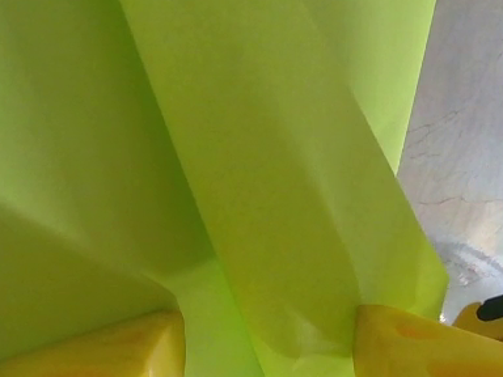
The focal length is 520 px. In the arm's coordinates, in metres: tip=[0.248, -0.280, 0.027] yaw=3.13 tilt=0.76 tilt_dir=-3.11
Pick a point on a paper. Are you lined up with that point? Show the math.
Paper: at (75, 228)
Where the gripper would land if lowered straight down: (265, 333)
Error right in the image ≈ -0.026 m
Error up in the image ≈ 0.030 m
Image right, in the arm's axes = (cos(yaw), sin(yaw)) = (cos(3.13), sin(3.13)) = (-1.000, 0.012)
Image up, in the arm's axes = (-sin(yaw), cos(yaw)) = (-0.012, -1.000)
Move = error right × image right + error up × image up = -0.026 × (-1.000, 0.012) + 0.030 × (-0.012, -1.000) = (0.026, -0.030) m
Goal = tip + move = (0.248, -0.280) + (0.026, -0.030) = (0.274, -0.310) m
Distance to move = √(0.026² + (-0.030)²) = 0.040 m
Lined up (within 0.02 m)? 0.040 ≥ 0.02, so no
